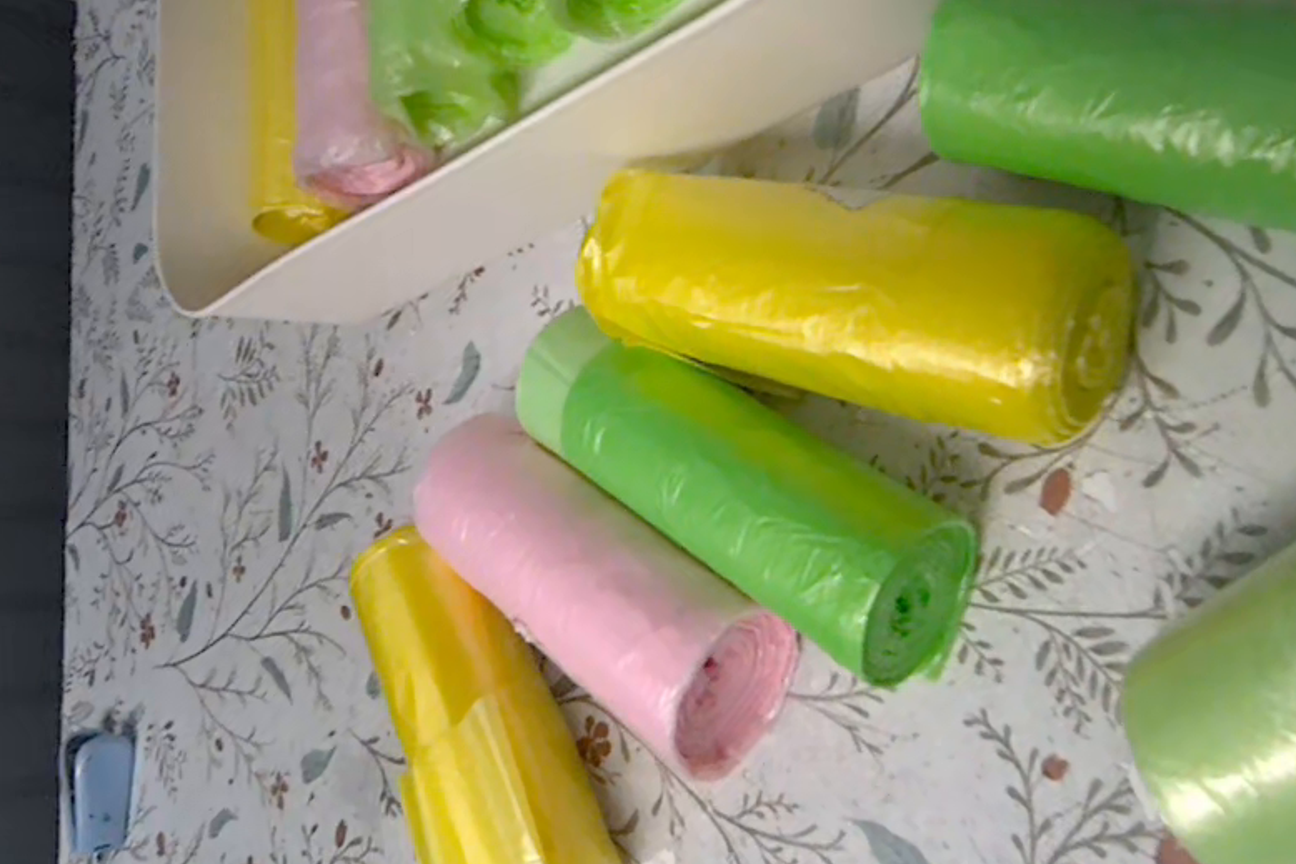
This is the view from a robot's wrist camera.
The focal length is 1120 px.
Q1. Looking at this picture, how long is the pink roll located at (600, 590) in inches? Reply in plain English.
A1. The real-world length of the pink roll located at (600, 590) comes to approximately 5.3 inches.

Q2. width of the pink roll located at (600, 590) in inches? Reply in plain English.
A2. Measured across, the pink roll located at (600, 590) comes to 1.7 inches.

